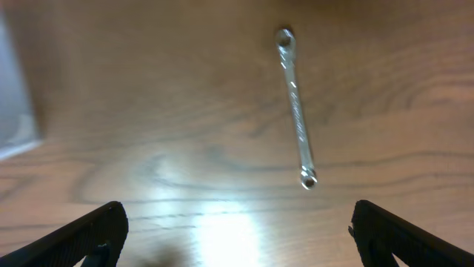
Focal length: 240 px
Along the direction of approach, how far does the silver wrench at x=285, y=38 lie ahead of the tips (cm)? I'd say 18.6 cm.
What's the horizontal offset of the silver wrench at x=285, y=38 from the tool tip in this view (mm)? Roughly 50 mm to the right for the silver wrench at x=285, y=38.
